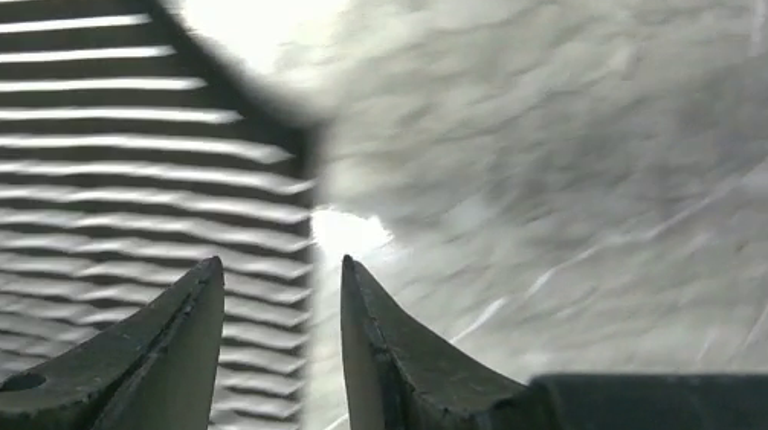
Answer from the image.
Prompt: From the camera, how far is the striped cloth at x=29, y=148?
Response: About 20.9 cm.

Prompt: Left or right of the gripper: the striped cloth?
Response: Left.

